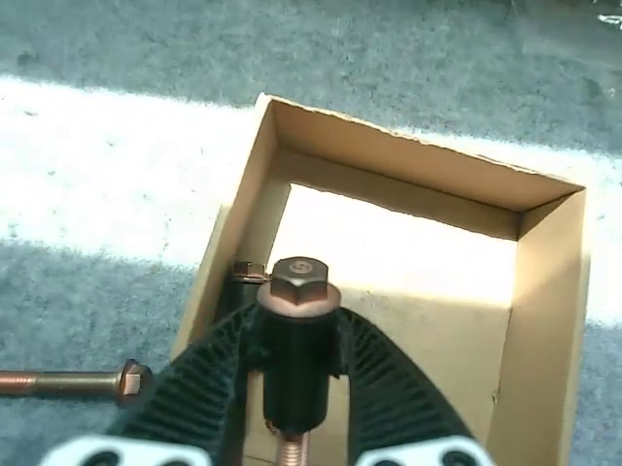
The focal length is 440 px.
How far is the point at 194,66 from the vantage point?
0.237m

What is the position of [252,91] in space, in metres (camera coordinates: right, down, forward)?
(-0.038, -0.077, 0.238)

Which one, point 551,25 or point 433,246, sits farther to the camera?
point 551,25

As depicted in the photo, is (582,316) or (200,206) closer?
(582,316)

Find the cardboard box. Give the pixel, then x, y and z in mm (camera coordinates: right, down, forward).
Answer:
(543, 320), at (99, 39, 197)

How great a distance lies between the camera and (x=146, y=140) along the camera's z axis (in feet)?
0.737

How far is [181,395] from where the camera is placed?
8.7 cm

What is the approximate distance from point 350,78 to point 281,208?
3.40 inches

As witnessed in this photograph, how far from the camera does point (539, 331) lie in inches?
7.78

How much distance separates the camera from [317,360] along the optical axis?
0.112m

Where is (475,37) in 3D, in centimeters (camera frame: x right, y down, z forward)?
(9.2, -11.8, 26.4)

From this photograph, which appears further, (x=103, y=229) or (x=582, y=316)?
(x=103, y=229)

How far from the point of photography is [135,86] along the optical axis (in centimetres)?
23.0

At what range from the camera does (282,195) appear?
226 mm

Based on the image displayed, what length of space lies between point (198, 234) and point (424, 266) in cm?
11.5

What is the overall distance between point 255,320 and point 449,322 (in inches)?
5.35

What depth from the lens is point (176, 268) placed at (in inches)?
8.35

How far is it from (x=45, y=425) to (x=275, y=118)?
0.169 metres
